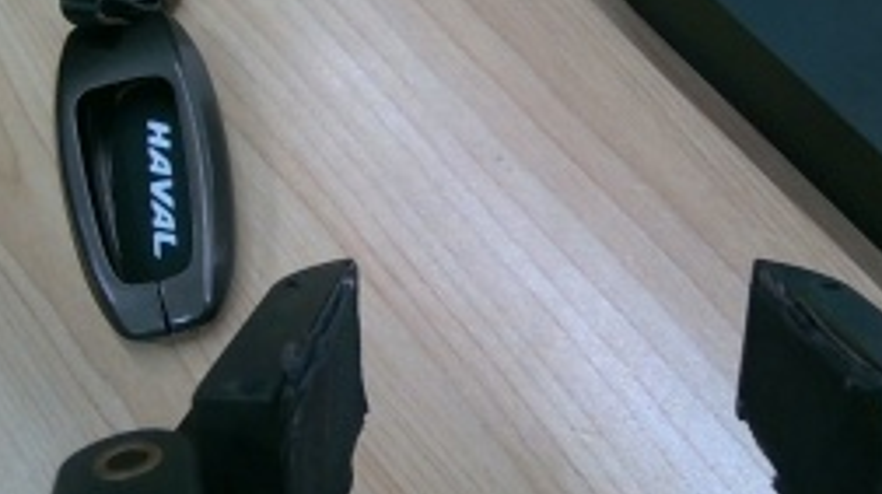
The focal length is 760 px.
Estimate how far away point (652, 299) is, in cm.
19.7
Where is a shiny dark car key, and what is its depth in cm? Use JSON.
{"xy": [141, 148], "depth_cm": 19.5}
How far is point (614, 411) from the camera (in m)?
0.188
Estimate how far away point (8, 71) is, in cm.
21.5
